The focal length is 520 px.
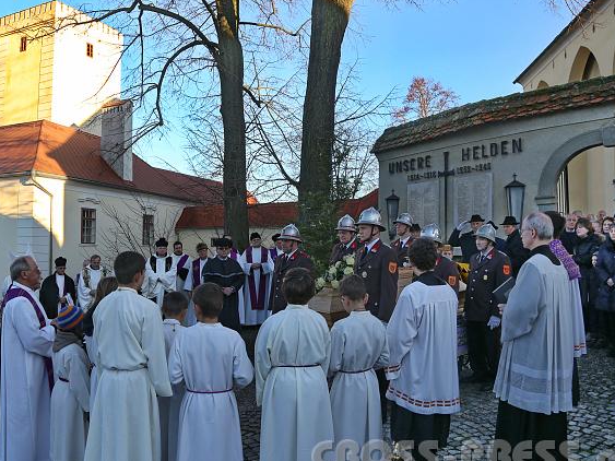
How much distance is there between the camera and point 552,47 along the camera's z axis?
85.6 feet

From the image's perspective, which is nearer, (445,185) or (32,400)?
(32,400)

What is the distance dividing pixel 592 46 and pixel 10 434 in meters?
24.2

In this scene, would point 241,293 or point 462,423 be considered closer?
point 462,423

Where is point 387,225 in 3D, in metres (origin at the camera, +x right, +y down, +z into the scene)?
(2.05, -0.12, 13.67)

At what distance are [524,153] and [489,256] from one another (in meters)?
5.47

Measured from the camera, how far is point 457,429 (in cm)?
511

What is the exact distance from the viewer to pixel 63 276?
10.2 meters

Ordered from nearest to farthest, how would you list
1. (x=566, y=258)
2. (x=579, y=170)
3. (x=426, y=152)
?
(x=566, y=258)
(x=426, y=152)
(x=579, y=170)

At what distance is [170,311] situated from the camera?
12.8ft

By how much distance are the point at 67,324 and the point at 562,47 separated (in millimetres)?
27025

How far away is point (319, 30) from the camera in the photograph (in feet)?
34.5

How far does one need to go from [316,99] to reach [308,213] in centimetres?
244

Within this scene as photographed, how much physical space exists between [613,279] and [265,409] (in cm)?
609

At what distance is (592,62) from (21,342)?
84.2ft

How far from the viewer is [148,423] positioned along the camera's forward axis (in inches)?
141

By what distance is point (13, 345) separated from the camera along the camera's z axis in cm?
423

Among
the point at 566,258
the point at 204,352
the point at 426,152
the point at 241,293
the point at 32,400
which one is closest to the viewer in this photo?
the point at 204,352

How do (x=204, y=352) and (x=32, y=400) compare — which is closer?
(x=204, y=352)

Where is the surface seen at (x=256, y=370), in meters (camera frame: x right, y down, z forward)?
(-0.37, 1.00, 3.69)

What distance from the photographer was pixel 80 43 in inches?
1243

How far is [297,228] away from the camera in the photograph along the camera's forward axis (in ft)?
29.1

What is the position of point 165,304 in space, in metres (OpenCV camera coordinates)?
(-1.09, 0.57, 3.97)
